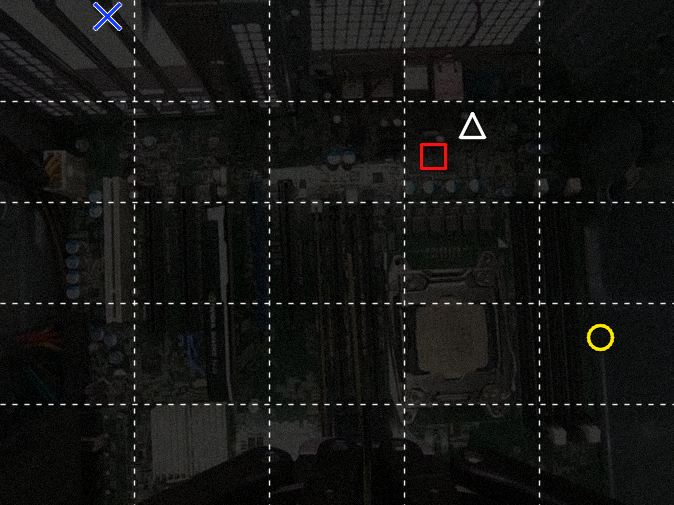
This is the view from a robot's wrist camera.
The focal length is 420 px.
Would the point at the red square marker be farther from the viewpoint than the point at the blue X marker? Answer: yes
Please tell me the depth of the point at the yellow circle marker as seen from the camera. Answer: It's roughly 25.2 cm from the lens.
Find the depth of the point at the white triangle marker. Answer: It's 26.6 cm away.
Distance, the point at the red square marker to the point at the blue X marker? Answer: Straight line: 18.5 cm.
